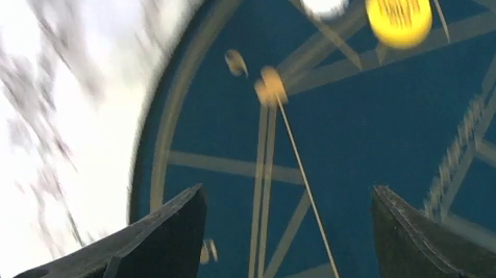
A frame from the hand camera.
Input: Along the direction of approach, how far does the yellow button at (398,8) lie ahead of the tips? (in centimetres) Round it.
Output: 21 cm.
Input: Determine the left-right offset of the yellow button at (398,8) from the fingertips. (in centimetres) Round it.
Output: Right 8 cm.
